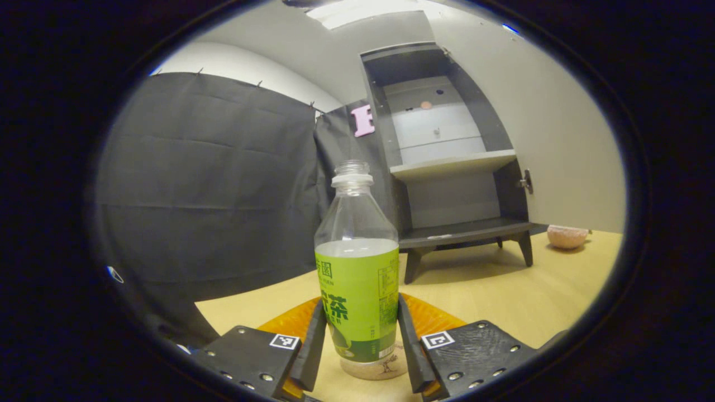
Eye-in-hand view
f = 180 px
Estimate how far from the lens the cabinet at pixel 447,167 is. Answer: 420 millimeters
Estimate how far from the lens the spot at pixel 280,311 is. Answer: 292 millimeters
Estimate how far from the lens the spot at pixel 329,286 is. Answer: 105 millimeters
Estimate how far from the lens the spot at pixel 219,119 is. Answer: 725 millimeters
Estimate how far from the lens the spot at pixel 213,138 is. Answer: 697 millimeters
